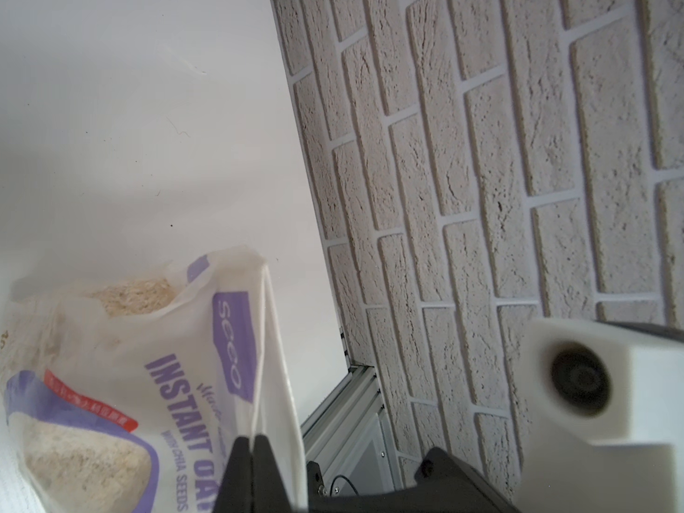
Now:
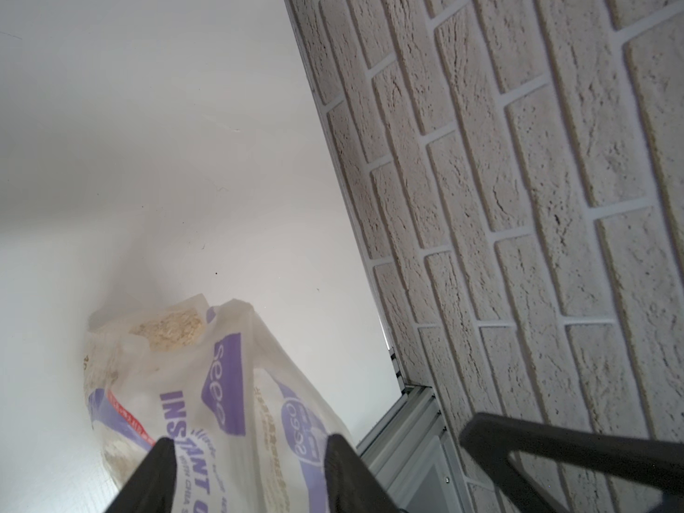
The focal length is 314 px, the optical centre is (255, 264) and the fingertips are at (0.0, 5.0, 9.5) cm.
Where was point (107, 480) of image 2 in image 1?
[25, 491]
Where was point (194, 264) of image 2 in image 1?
[150, 224]
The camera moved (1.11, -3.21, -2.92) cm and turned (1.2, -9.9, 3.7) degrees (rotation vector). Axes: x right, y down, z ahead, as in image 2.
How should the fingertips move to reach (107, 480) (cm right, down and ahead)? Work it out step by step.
Match in image 1: (25, 491)
Lens distortion: small, but non-square pixels can throw off triangulation
Estimated depth ≈ 25.2 cm
Right of the camera ≈ -11.9 cm
Down from the camera ≈ 16.2 cm
From the fingertips = (right, down, depth) - fingertips = (-11.9, 16.2, 25.2) - (0.0, 5.0, 9.5) = (-11.9, 11.2, 15.7) cm
Would closing now pinch that exact spot? no
